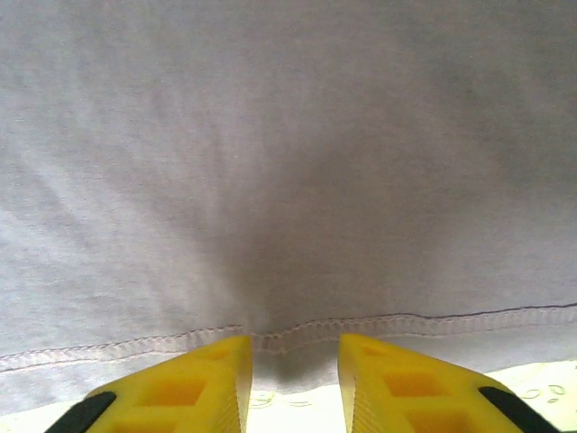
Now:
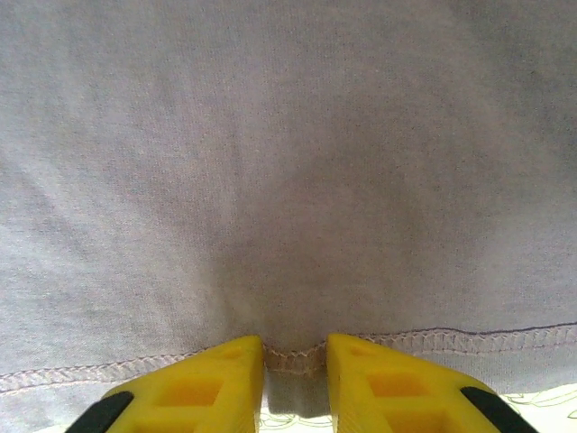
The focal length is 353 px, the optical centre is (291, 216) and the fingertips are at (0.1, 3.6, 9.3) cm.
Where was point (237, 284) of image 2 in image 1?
[221, 272]
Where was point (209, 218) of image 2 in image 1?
[195, 214]
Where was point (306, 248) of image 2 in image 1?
[280, 241]
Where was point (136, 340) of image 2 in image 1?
[132, 323]
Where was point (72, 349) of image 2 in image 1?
[75, 331]
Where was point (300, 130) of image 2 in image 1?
[273, 140]
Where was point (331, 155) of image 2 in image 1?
[301, 162]
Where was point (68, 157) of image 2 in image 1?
[75, 162]
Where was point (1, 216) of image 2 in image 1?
[17, 212]
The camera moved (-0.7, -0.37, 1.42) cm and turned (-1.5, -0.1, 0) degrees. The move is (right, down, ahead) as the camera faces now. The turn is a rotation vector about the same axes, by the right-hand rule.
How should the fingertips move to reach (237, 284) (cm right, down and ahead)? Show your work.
Same point in image 1: (221, 272)
Lens distortion: small
Corrected for the turn = (221, 272) rotated by (1.5, 0.1, 0) degrees = (222, 263)
Shift in y = 263 - 284 = -21 px
Pixels from centre = 263 - 216 = 47 px
Depth = (focal length * move down - pixels from centre * move ahead) / shift = (353 * (-0.37) - 47 * 1.42) / (-21) = (-130.61 - 66.74) / (-21) = -197.35 / (-21) = 9.4 cm
Right of the camera = (x - centre x) * depth / focal length = (237 - 291) * 9.4 / 353 = -1.4 cm
Down from the camera = (y - centre y) * depth / focal length = (284 - 216) * 9.4 / 353 = 1.8 cm
From the fingertips = (right, down, depth) - fingertips = (-1.4, 1.8, 9.4) - (0.1, 3.6, 9.3) = (-1.5, -1.8, 0.1) cm
Between the fingers? maybe
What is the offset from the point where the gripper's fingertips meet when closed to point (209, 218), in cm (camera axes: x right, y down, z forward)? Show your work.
Same point in image 1: (195, 214)
Lens distortion: small, but the shift is too small to rely on once the turn is undone
Depth by eye: about 8.8 cm
Right of the camera = (x - centre x) * depth / focal length = (209 - 291) * 8.8 / 353 = -2.0 cm
Down from the camera = (y - centre y) * depth / focal length = (218 - 216) * 8.8 / 353 = 0.0 cm
From the fingertips = (right, down, depth) - fingertips = (-2.0, 0.0, 8.8) - (0.1, 3.6, 9.3) = (-2.1, -3.6, -0.5) cm
Between the fingers? no
